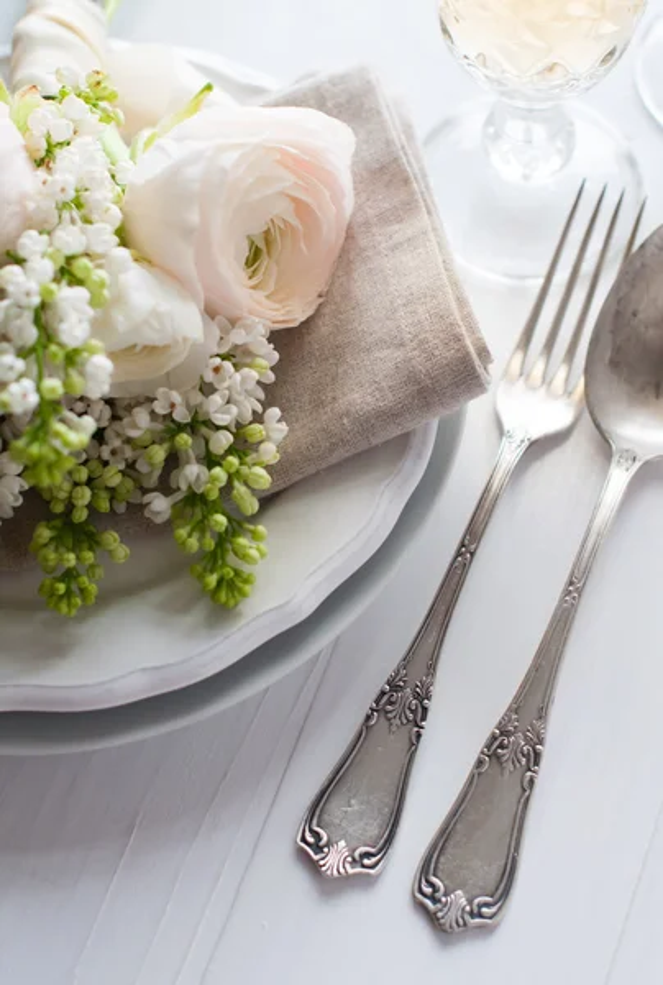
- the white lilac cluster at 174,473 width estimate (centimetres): 6
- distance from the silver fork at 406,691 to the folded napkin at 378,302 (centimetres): 11
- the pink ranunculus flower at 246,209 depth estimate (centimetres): 43
